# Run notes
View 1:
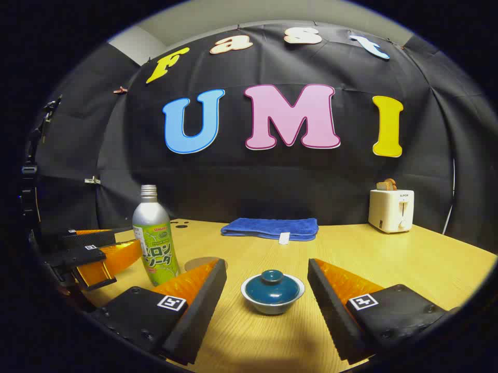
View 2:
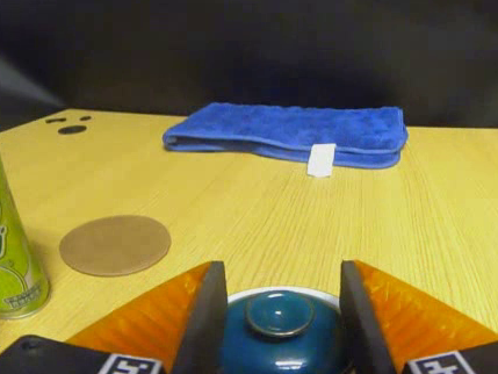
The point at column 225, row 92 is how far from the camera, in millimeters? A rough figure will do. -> 661 millimetres.
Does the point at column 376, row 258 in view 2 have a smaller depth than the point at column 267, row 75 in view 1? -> Yep.
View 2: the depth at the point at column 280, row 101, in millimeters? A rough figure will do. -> 653 millimetres.
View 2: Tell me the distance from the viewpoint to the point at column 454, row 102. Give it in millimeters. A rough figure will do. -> 573 millimetres.
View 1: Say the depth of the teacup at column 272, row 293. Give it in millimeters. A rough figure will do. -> 149 millimetres.
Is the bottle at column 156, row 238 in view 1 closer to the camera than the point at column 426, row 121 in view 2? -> Yep.
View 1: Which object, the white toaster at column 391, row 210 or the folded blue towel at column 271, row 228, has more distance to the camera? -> The folded blue towel.
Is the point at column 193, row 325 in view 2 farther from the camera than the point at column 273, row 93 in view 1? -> Nope.
